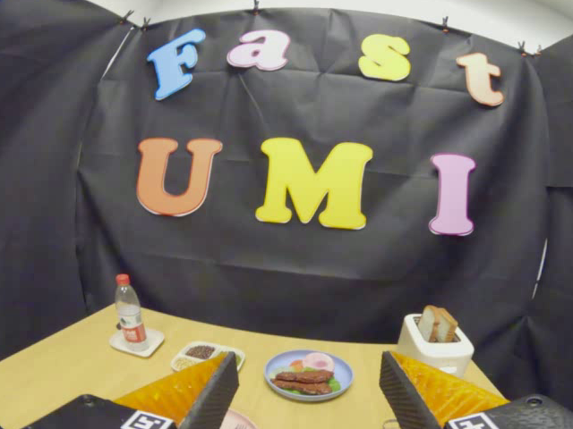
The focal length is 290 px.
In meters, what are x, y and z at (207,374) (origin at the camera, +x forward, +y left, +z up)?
(0.110, 0.039, -0.084)

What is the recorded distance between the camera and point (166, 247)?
941mm

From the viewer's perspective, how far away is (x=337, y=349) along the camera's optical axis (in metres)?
0.696

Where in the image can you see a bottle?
[129, 315]

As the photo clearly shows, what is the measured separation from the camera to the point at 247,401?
0.456 meters

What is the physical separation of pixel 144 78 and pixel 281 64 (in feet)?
1.942

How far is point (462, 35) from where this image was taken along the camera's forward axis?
830 millimetres

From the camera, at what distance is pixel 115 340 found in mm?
596

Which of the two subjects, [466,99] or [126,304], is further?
[466,99]

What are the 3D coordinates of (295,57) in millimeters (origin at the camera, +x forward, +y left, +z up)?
(938, -15, 683)

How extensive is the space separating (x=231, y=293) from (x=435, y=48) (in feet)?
4.385

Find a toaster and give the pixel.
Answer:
(436,341)

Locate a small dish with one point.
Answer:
[204, 354]

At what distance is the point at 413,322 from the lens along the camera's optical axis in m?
0.564

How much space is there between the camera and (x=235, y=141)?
0.944 metres

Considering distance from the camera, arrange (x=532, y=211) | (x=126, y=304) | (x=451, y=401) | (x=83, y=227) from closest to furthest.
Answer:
1. (x=451, y=401)
2. (x=126, y=304)
3. (x=532, y=211)
4. (x=83, y=227)

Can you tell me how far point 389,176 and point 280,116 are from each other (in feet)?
1.405

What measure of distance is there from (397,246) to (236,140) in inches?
26.07

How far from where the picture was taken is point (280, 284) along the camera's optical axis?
895 millimetres

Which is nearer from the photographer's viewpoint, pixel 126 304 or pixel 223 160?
pixel 126 304
